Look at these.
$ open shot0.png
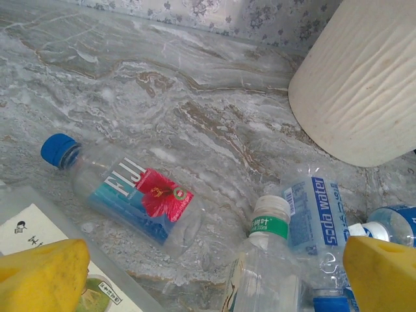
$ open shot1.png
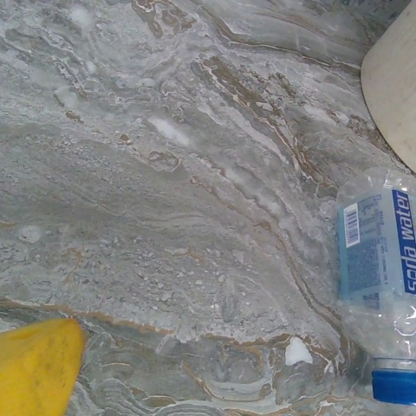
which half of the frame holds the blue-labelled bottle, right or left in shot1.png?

right

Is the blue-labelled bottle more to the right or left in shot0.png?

left

